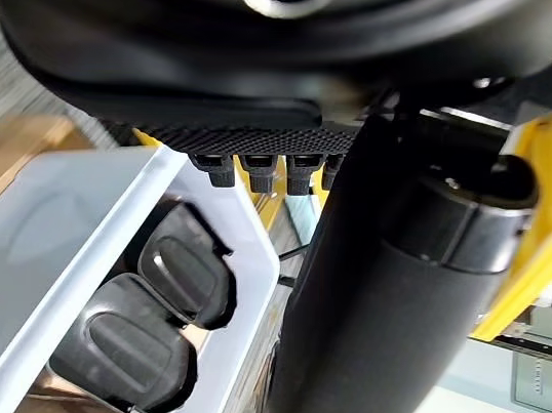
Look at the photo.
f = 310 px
<question>Depth estimate for the point at [96, 216], please.
a. 8 cm b. 35 cm c. 17 cm</question>
<answer>b. 35 cm</answer>
<question>Ranking the point at [419, 244] and the point at [27, 111] by distance from the camera, which comes out farther?
a. the point at [419, 244] b. the point at [27, 111]</question>
<answer>b. the point at [27, 111]</answer>
<question>Give the depth of the point at [63, 299] relative to the camera.
a. 29 cm b. 15 cm</question>
<answer>a. 29 cm</answer>
<question>Work out how far the point at [442, 303] is from the camera's viewpoint.
a. 3 cm b. 13 cm c. 24 cm d. 6 cm</question>
<answer>d. 6 cm</answer>
<question>I want to know how far the point at [327, 225] is from the camera.
a. 7 cm b. 4 cm</question>
<answer>a. 7 cm</answer>
